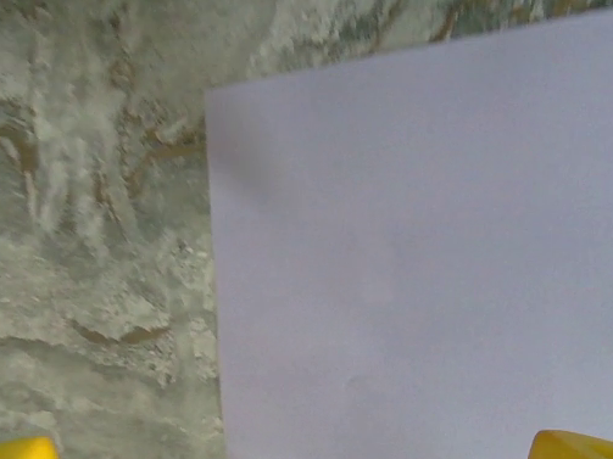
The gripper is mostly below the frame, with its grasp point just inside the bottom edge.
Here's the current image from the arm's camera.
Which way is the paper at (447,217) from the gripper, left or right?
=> right
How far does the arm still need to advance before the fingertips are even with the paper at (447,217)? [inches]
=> 1.9
